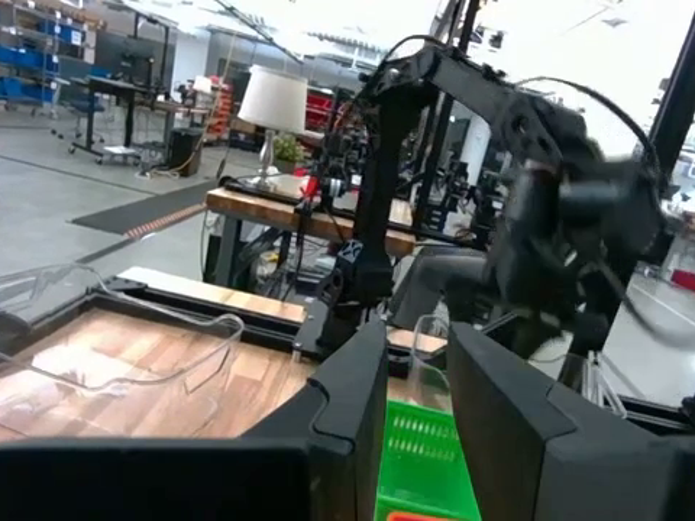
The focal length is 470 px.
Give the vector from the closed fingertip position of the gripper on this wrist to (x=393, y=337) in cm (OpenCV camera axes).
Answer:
(5.6, 10.3, 63.4)

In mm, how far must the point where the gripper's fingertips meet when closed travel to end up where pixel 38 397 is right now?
538

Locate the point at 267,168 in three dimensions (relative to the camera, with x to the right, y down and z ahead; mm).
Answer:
(-326, -378, 1962)

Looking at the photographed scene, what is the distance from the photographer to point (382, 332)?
100 mm

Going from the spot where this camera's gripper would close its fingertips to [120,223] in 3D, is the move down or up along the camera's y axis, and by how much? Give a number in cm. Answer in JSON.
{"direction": "up", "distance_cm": 30.1}

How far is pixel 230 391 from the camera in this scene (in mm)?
585

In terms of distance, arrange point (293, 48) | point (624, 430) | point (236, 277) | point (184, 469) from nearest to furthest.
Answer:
point (184, 469), point (624, 430), point (236, 277), point (293, 48)

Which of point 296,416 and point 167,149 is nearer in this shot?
point 296,416

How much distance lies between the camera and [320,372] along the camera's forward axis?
78mm

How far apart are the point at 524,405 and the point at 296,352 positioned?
2.108ft

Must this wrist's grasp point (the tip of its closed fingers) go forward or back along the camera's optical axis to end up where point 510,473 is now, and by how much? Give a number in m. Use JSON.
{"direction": "back", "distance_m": 0.043}

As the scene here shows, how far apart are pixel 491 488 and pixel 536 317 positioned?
376 millimetres

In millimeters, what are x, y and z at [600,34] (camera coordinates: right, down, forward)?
(2423, -2174, 4305)

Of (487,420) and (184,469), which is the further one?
(487,420)

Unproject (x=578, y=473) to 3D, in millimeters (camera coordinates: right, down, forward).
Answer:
(25, 23, 48)

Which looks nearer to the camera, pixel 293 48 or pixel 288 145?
pixel 288 145

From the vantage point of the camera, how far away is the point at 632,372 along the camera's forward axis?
287.9cm

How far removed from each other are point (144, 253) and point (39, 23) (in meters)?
3.745

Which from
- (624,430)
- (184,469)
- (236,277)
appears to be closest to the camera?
(184,469)

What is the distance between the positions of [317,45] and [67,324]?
4846 mm

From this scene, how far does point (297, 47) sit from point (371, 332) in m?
5.379

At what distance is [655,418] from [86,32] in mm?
6275

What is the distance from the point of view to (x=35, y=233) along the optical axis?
3191 mm

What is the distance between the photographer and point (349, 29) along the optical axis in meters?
4.817

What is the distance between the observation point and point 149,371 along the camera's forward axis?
0.591 m

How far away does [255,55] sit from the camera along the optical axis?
16.603ft

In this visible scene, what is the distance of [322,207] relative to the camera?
1.771 meters
